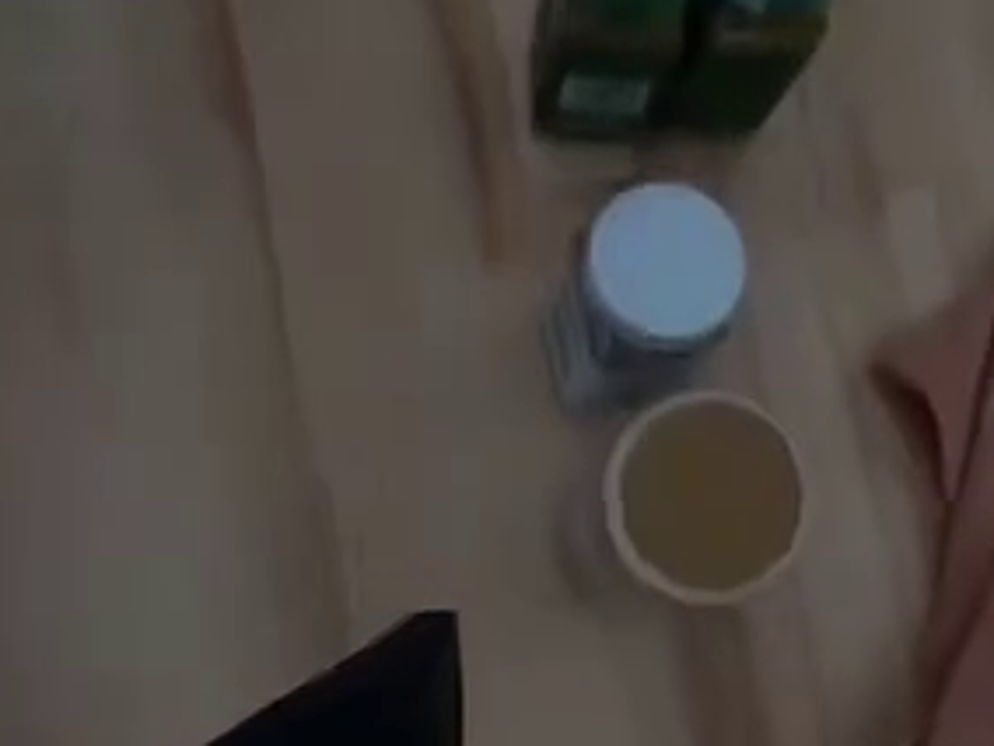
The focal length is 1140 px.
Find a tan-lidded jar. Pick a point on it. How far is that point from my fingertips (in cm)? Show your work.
Where the fingertips would meet: at (765, 657), depth: about 10.9 cm
Tan-lidded jar: at (705, 495), depth: about 30.7 cm
Forward = object depth - fingertip depth = 30.7 - 10.9 = 19.8 cm
Right of the fingertips: about 0.3 cm
Down from the fingertips: about -1.0 cm
Total distance = sqrt(forward^2 + right^2 + down^2) = sqrt(19.8^2 + 0.3^2 + (-1.0)^2) = 19.8 cm
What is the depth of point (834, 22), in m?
0.462
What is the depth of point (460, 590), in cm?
39.7
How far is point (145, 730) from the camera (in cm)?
36.8
